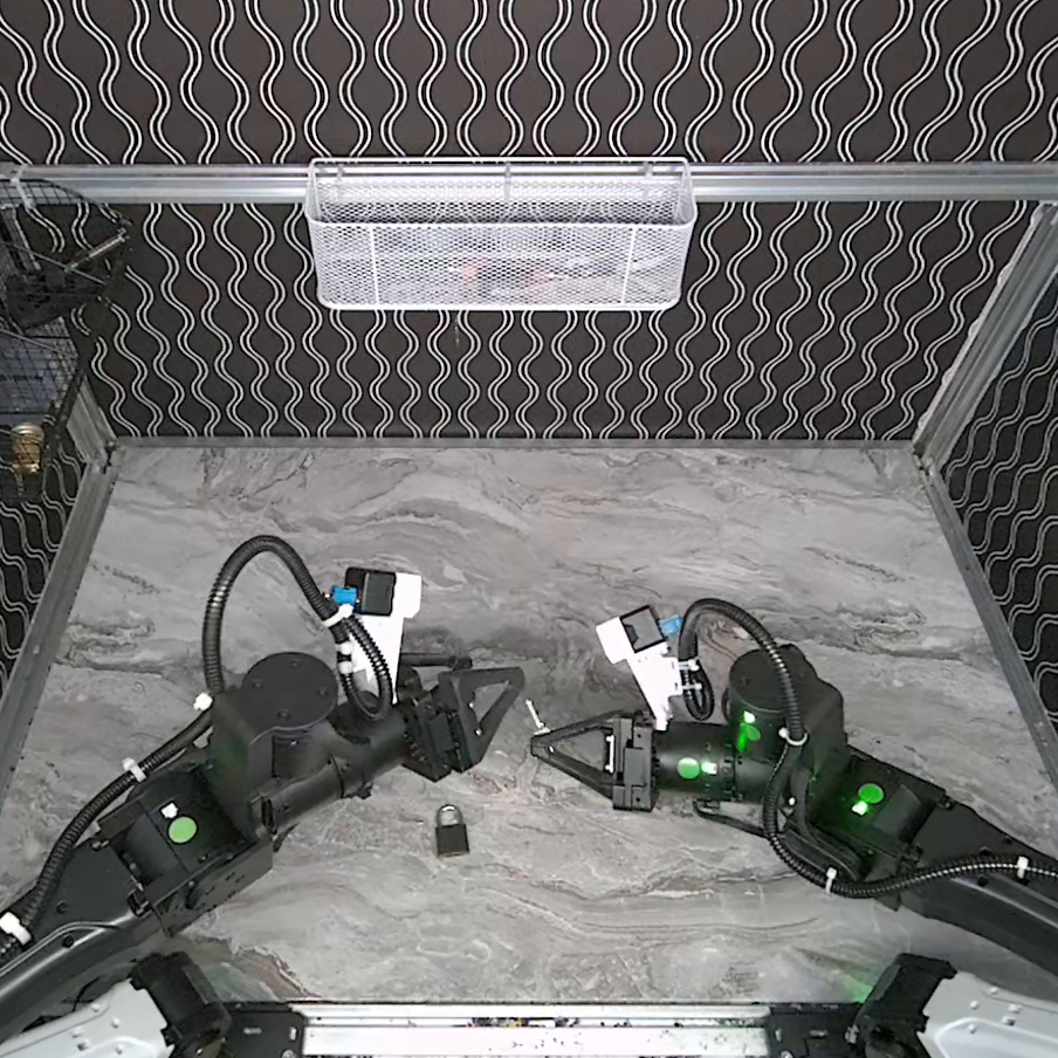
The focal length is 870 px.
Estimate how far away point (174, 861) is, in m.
0.503
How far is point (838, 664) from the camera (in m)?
1.009
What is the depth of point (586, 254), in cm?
96.2
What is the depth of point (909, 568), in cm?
109.4
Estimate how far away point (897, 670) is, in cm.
100.6
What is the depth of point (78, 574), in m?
1.092
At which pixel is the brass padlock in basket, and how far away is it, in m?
(25, 434), 0.826 m
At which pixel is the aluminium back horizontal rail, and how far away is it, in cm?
(1043, 178), 95.4 cm
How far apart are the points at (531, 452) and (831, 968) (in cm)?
70.6
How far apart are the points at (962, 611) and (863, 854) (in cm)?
62.5
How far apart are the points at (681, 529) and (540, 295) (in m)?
0.382
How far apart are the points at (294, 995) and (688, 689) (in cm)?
46.3
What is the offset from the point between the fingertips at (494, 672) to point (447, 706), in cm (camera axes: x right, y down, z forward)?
-3.4, 1.2, -7.6
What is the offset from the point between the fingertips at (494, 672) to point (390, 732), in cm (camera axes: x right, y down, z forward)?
-7.3, 2.8, -8.2
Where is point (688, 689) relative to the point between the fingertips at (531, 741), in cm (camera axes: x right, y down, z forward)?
11.7, -4.7, -3.4
